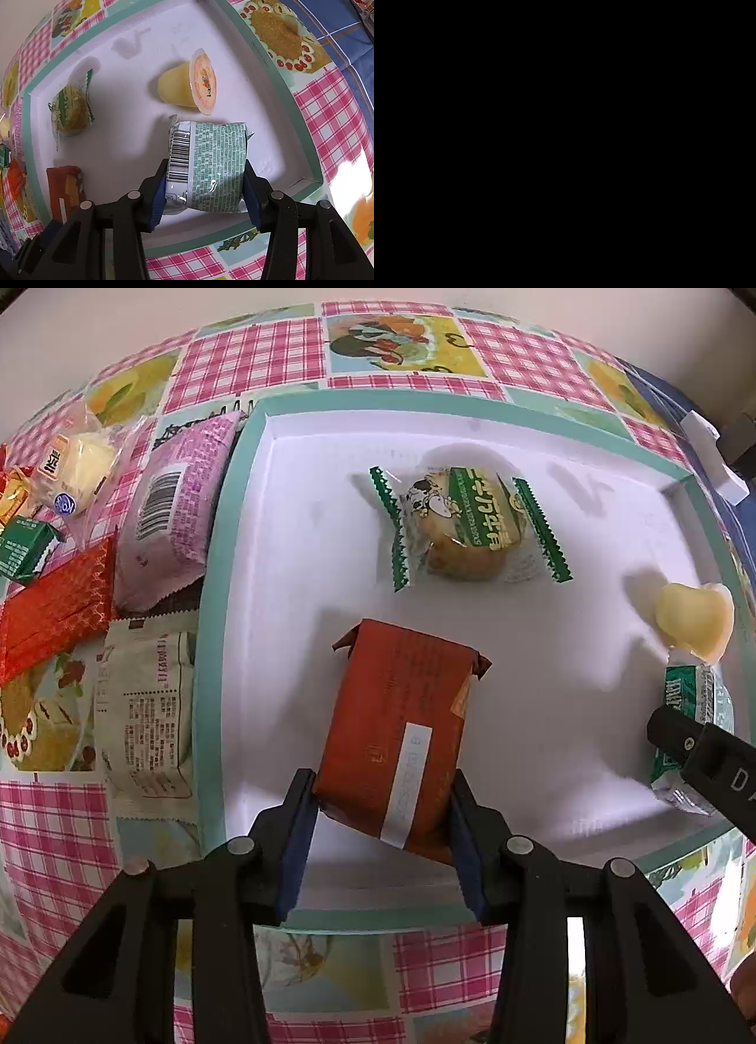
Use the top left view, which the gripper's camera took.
Is the green-patterned packet seen at x=214, y=167 small enough across to fit a 0.9 in opening? Reply YES or NO. NO
Find the depth of the green-patterned packet seen at x=214, y=167. Answer in inches. No need to be exact. Tell me briefly. The green-patterned packet seen at x=214, y=167 lies at roughly 4 in from the camera.
